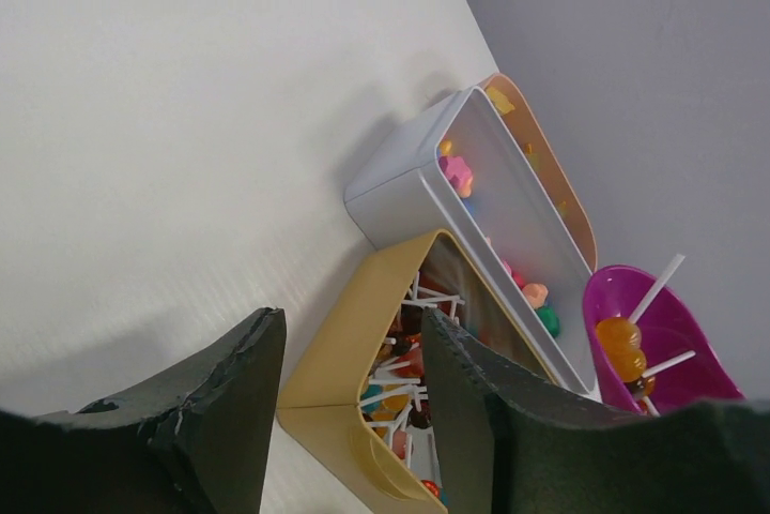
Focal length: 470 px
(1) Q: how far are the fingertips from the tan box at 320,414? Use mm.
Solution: About 50 millimetres
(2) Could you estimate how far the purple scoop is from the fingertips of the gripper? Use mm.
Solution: About 154 millimetres
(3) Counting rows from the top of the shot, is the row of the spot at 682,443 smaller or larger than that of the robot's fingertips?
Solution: Larger
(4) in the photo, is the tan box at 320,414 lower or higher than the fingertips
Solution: Lower
